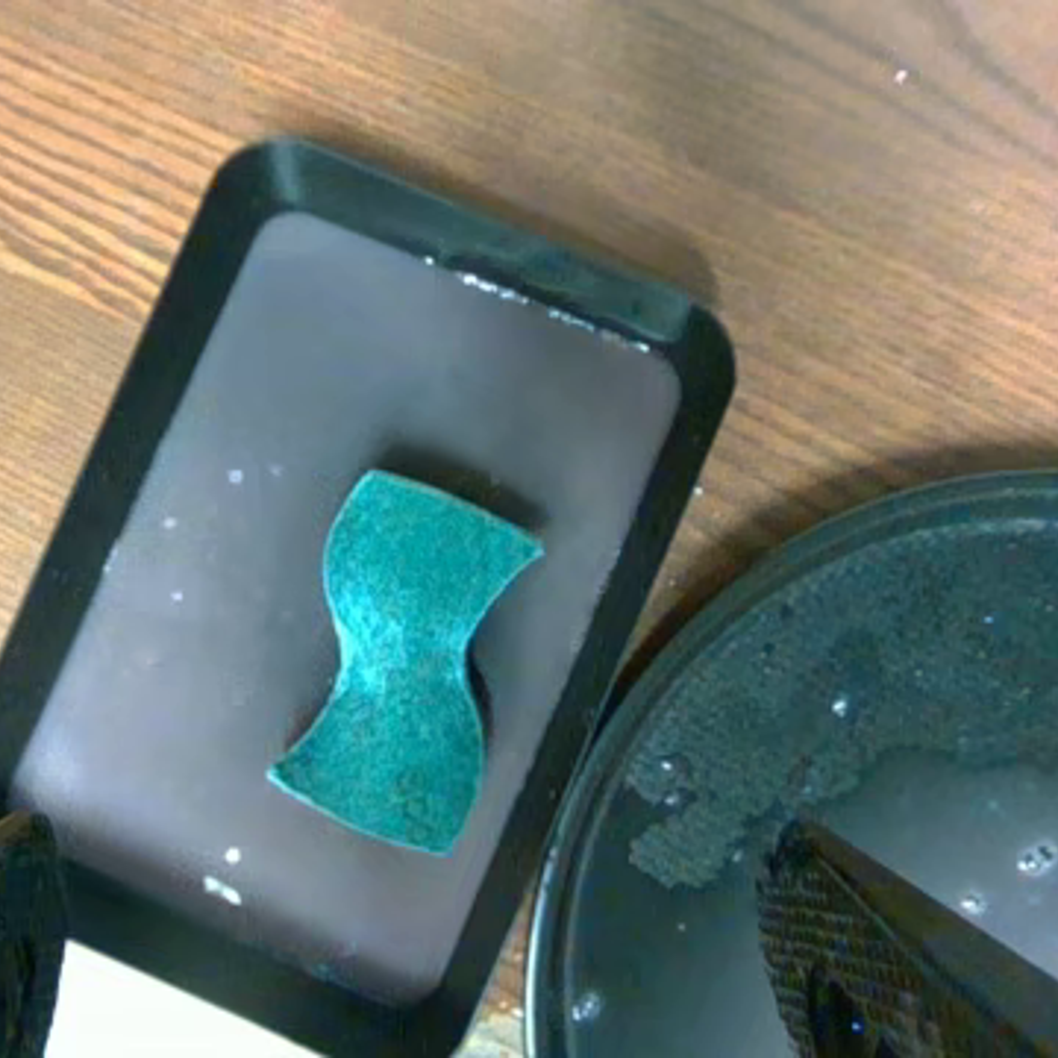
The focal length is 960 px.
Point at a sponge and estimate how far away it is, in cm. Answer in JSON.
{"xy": [421, 559], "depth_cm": 32.0}
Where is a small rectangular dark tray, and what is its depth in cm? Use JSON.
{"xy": [283, 177], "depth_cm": 34.8}
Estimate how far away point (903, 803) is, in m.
0.34
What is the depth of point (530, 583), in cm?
34.8
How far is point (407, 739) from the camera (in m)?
0.32
